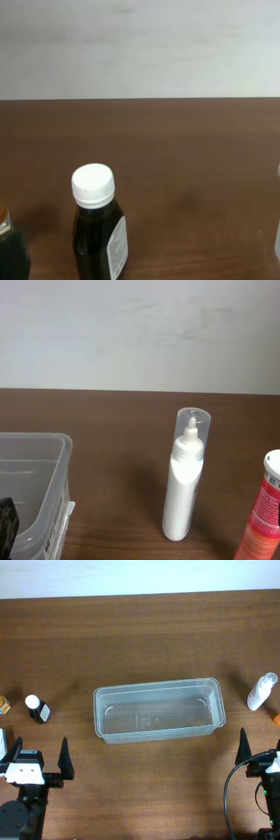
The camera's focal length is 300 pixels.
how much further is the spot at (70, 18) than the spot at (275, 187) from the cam approximately 18.7 centimetres
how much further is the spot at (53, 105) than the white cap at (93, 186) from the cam approximately 39.6 centimetres
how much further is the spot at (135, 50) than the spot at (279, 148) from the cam approximately 13.4 centimetres
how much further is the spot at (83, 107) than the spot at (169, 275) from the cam approximately 32.4 centimetres
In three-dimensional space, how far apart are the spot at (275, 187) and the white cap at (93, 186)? approximately 25.6 centimetres
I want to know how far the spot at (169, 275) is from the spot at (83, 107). approximately 39.7 centimetres
